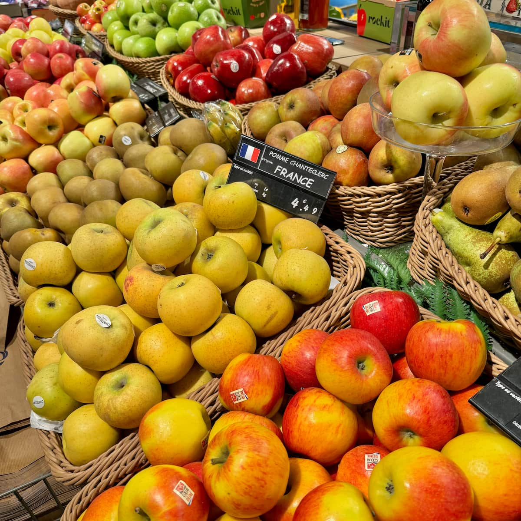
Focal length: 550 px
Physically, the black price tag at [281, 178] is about 14.5 cm in length.
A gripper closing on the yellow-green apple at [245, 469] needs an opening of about 7.4 cm.
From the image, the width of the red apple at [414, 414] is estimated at 7.8 cm.
